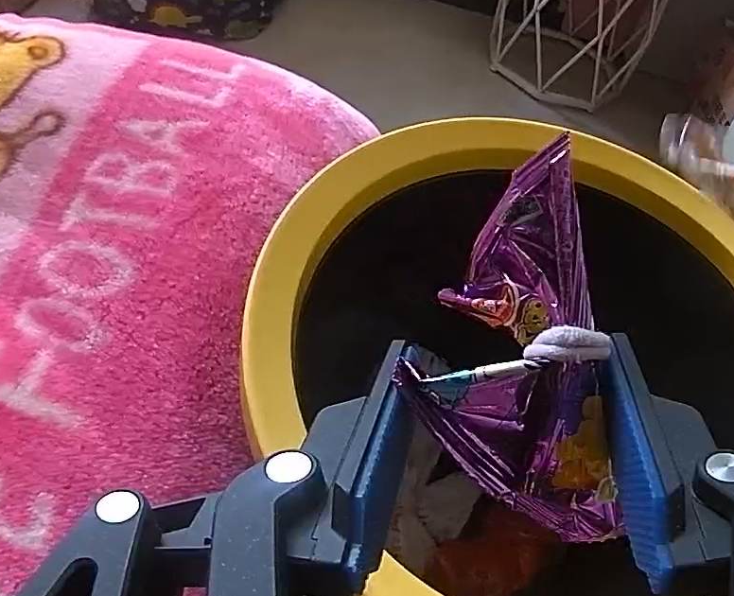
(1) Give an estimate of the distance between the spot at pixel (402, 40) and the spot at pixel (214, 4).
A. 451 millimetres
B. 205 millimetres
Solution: A.
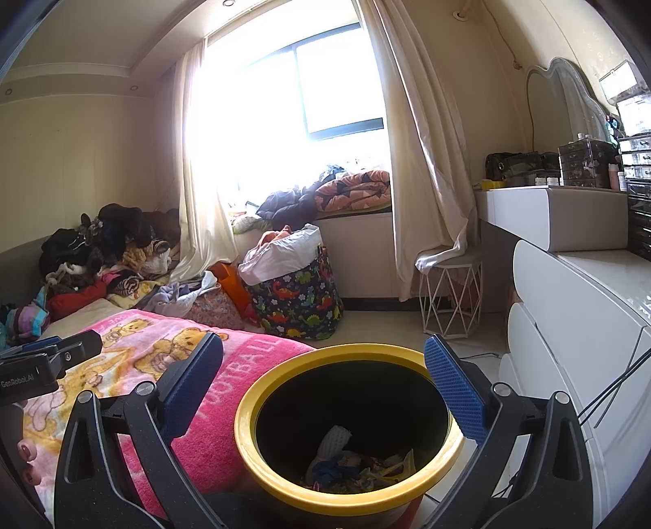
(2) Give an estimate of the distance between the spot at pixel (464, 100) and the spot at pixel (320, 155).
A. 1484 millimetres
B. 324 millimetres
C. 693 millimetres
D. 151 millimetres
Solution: A.
